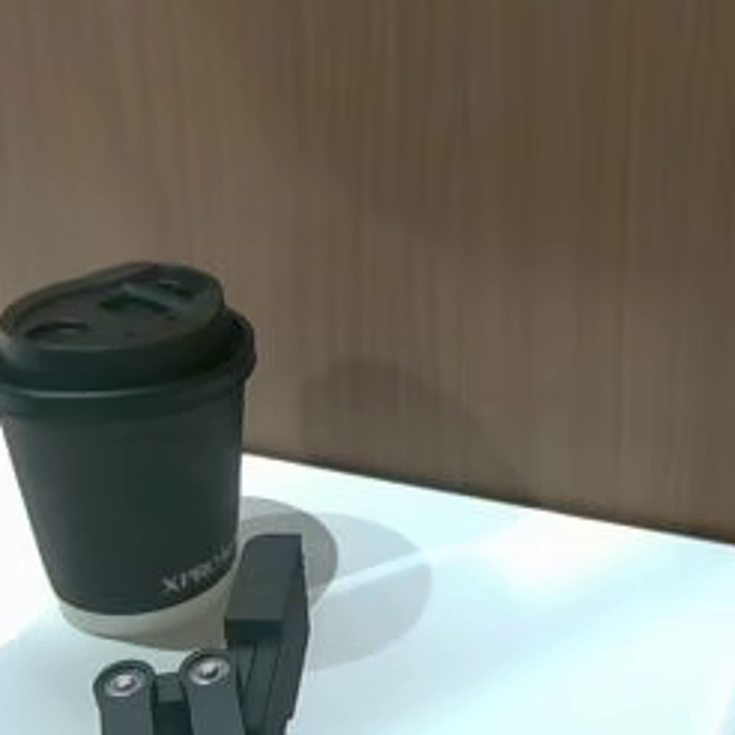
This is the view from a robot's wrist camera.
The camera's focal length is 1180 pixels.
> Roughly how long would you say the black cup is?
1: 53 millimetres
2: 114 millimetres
2
